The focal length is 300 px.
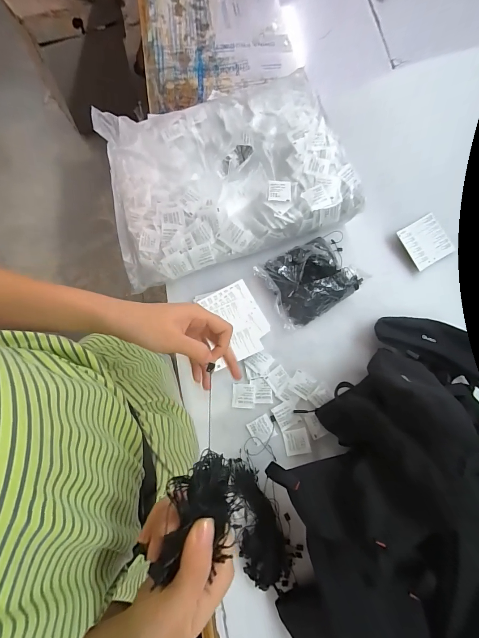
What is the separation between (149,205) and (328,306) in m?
0.369

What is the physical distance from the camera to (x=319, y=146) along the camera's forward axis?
56.0 cm

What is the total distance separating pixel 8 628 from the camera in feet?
0.529

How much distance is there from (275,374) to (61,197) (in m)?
1.749

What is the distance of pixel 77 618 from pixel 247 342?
36.3 centimetres

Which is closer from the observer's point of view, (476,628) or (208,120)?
(476,628)

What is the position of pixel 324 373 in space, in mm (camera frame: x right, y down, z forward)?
(152, 98, 538)

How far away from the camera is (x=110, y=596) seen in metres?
0.266

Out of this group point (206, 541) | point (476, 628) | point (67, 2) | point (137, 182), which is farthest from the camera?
point (67, 2)

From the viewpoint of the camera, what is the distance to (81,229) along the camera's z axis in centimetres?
158.9

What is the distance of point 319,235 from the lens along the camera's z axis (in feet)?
1.962

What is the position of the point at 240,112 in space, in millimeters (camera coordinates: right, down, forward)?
(2, -402, 583)

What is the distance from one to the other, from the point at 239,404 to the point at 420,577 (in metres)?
0.330

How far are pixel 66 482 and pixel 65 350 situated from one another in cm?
14.2

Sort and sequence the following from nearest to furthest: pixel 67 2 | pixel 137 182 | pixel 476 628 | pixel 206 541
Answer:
pixel 206 541 → pixel 476 628 → pixel 137 182 → pixel 67 2

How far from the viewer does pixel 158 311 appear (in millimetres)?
298

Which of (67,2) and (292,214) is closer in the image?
(292,214)

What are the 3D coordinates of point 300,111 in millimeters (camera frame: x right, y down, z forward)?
(118, -400, 578)

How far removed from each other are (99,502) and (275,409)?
33.3cm

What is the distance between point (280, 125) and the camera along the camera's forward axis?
0.570 metres

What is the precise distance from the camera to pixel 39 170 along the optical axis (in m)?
1.771

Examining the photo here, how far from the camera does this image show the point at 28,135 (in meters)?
1.843
